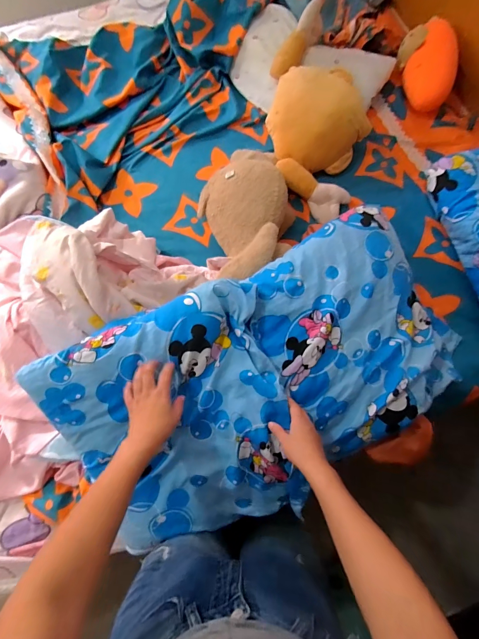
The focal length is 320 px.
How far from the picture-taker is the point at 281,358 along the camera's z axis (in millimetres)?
650

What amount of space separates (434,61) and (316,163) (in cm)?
47.4

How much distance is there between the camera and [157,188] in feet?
3.345

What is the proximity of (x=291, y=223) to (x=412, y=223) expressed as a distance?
1.192 feet

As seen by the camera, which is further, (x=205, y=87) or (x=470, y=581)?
(x=470, y=581)

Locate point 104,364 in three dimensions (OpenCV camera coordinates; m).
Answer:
(-0.243, 0.081, 0.569)

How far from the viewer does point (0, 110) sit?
1.044 metres

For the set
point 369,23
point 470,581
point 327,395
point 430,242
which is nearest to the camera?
point 327,395

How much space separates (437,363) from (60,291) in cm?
87.7

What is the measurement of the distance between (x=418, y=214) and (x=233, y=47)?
0.823 metres

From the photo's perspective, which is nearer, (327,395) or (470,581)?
(327,395)

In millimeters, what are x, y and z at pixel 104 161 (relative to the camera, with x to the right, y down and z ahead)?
(-429, -502, 1005)

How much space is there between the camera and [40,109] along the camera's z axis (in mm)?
1036

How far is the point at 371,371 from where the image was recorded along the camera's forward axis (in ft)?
2.180

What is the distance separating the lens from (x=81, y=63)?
115.5cm

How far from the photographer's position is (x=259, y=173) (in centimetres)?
81.7

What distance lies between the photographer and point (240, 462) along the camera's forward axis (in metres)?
0.597

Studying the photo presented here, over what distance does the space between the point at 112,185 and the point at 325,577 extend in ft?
3.762

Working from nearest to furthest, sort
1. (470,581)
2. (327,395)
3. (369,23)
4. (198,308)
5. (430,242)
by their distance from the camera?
(198,308)
(327,395)
(430,242)
(369,23)
(470,581)

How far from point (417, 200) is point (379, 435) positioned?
28.05 inches

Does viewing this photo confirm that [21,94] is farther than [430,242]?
Yes

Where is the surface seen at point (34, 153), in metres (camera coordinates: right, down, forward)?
(-0.617, -0.501, 0.955)

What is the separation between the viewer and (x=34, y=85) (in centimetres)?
107.5
